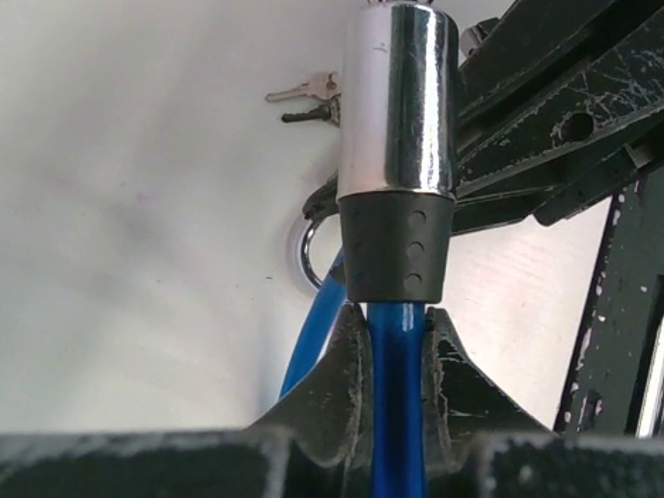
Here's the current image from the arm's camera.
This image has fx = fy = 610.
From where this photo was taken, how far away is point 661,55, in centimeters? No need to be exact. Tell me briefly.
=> Measured from the camera, point 661,55 is 14 cm away.
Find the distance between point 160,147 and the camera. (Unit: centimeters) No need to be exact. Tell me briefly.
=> The camera sees point 160,147 at a depth of 34 cm.
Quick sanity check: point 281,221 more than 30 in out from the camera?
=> no
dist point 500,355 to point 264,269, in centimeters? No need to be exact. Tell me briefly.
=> The distance separating point 500,355 and point 264,269 is roughly 14 cm.
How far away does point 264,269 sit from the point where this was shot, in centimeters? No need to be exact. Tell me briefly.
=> The z-distance from the camera to point 264,269 is 33 cm.
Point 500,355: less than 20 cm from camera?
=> no
